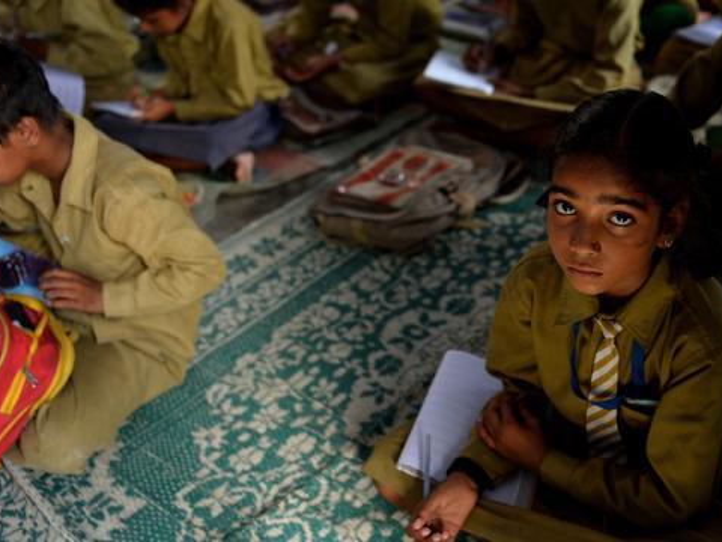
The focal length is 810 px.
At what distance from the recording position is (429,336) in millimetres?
2432

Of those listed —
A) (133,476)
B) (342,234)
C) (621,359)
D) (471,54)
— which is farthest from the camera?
(471,54)

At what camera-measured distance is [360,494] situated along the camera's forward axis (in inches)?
76.6

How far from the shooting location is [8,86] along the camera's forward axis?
5.90ft

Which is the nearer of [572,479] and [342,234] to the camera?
[572,479]

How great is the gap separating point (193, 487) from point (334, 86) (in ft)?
7.01

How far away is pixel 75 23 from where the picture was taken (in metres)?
3.18

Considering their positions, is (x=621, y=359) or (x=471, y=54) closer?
(x=621, y=359)

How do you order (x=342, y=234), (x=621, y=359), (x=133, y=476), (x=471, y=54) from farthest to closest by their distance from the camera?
1. (x=471, y=54)
2. (x=342, y=234)
3. (x=133, y=476)
4. (x=621, y=359)

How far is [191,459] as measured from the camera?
81.1 inches

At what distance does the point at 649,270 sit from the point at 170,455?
127 centimetres

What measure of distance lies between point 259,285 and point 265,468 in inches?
30.7

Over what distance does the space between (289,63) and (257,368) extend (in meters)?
1.95

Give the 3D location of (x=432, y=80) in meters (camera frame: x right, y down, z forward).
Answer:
(0.30, -0.79, 3.34)

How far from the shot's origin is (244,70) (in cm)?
311

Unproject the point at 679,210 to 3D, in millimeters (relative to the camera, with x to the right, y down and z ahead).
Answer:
(551, -106, 1387)

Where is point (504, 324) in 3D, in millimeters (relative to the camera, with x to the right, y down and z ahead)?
(305, 113, 1705)

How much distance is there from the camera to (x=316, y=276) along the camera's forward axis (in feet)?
8.86

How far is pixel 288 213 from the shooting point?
304 centimetres

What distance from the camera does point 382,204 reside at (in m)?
2.86

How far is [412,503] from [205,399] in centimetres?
71

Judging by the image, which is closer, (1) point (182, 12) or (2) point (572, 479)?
(2) point (572, 479)

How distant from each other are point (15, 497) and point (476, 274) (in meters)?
1.51
